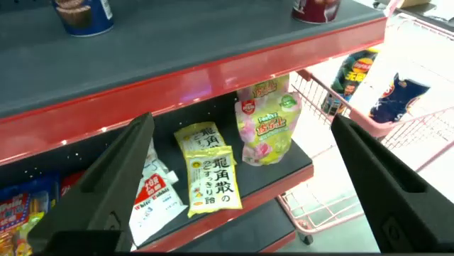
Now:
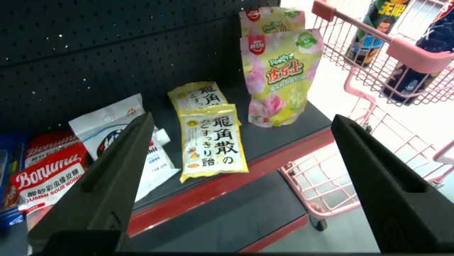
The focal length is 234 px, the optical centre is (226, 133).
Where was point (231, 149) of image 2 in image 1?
[228, 189]
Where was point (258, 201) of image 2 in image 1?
[252, 220]
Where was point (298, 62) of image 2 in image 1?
[281, 118]
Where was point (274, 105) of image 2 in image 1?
[262, 150]
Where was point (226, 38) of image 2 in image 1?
hidden
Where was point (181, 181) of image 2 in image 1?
[189, 216]
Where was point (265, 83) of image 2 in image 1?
[255, 135]
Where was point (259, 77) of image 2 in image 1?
[251, 131]
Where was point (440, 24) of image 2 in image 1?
[385, 100]
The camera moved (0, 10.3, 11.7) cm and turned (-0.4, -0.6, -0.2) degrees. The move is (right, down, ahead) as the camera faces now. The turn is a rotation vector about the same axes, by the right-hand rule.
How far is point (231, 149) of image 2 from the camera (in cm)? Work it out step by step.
Same point in image 1: (228, 189)
Lens distortion: small
Corrected for the turn = (228, 189) rotated by (0.4, 0.6, 0.2) degrees = (230, 187)
Disparity in y = 187 - 149 = 38 px
Pixels from centre = 187 - 133 = 54 px
Depth = (focal length * move down - pixels from centre * move ahead) / disparity = (234 * 10.3 - 54 * 11.7) / 38 = (2410.2 - 631.8) / 38 = 1778.4 / 38 = 46.8 cm
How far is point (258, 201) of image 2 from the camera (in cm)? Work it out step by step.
Same point in image 1: (252, 220)
Lens distortion: small
Corrected for the turn = (252, 220) rotated by (0.4, 0.6, 0.2) degrees = (254, 218)
Disparity in y = 218 - 201 = 17 px
Pixels from centre = 218 - 133 = 85 px
Depth = (focal length * move down - pixels from centre * move ahead) / disparity = (234 * 10.3 - 85 * 11.7) / 17 = (2410.2 - 994.5) / 17 = 1415.7 / 17 = 83.3 cm
